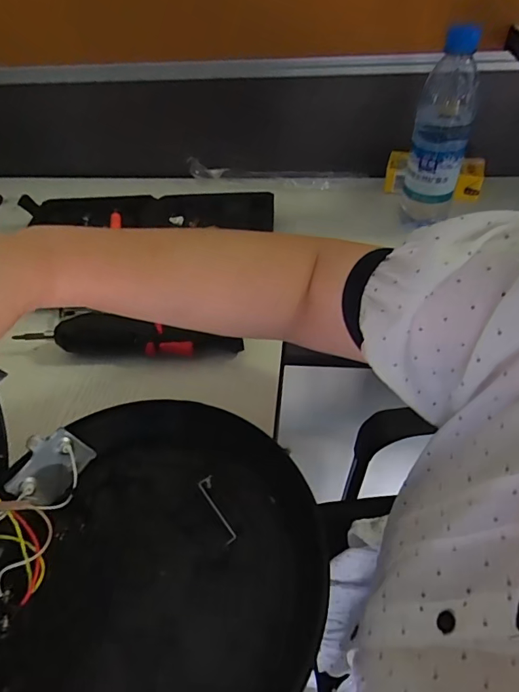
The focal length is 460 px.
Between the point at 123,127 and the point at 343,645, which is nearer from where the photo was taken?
the point at 343,645

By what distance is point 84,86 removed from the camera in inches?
26.01

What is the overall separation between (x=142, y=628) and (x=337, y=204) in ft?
1.87

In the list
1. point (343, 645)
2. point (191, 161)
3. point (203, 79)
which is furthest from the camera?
point (191, 161)

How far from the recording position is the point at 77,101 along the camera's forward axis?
26.88 inches

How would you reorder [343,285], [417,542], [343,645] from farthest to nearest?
[343,645]
[343,285]
[417,542]

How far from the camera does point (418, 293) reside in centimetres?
27.3

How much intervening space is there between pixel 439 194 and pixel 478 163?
0.482 feet

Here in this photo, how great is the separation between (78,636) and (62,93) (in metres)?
0.70

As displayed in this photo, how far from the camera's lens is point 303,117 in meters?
0.66

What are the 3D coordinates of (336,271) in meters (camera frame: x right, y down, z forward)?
(0.058, -0.056, 0.340)

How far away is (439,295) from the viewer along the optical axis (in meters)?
0.28

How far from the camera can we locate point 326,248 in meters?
0.35

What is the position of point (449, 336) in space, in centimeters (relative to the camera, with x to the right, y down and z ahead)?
(11.8, -0.6, 28.4)

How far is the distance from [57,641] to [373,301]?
315 mm

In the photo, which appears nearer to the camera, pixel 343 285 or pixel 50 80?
pixel 343 285

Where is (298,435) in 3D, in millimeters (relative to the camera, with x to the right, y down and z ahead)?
(67, 154, 782)

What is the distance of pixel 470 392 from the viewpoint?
0.908 feet

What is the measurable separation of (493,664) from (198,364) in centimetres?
34.0

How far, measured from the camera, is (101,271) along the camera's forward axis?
25.8 cm

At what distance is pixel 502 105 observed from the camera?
625mm

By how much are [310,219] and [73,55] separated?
471mm

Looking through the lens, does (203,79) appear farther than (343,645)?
Yes
